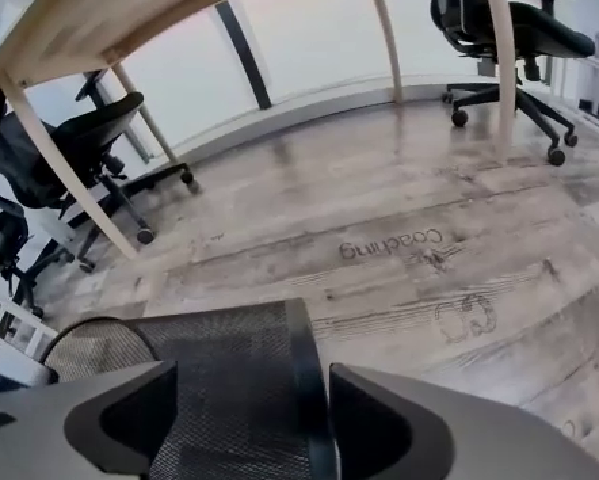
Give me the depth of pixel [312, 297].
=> The depth is 34.6 centimeters.
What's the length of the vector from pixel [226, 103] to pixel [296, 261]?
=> They're about 123.3 centimeters apart.
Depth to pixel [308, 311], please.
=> Maybe 33.0 centimeters.
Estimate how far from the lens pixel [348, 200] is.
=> 50.7 centimeters from the camera.
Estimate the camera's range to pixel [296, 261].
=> Its depth is about 40.9 centimeters.
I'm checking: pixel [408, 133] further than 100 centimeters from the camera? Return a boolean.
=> False
